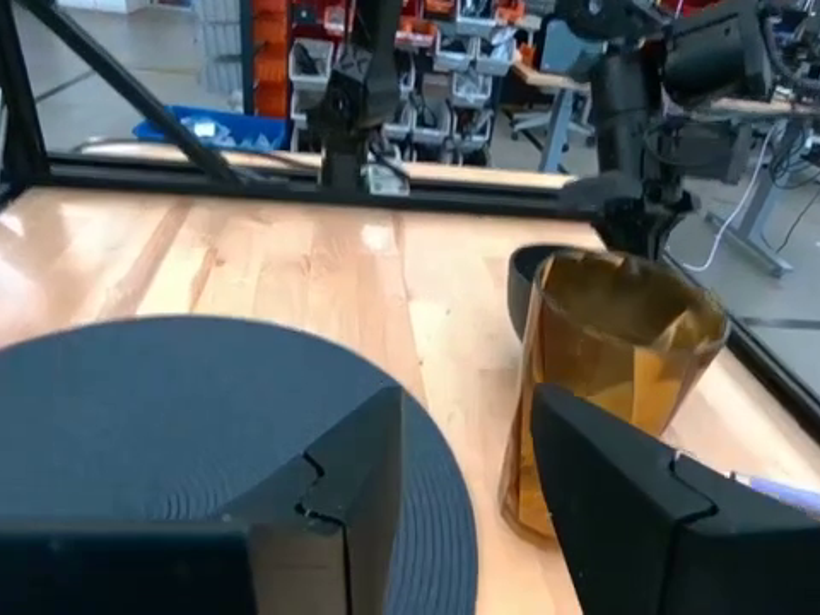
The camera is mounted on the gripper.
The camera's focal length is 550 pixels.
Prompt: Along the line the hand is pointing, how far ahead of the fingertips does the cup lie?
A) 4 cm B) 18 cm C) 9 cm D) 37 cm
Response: B) 18 cm

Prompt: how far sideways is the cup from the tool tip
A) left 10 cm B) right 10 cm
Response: B) right 10 cm

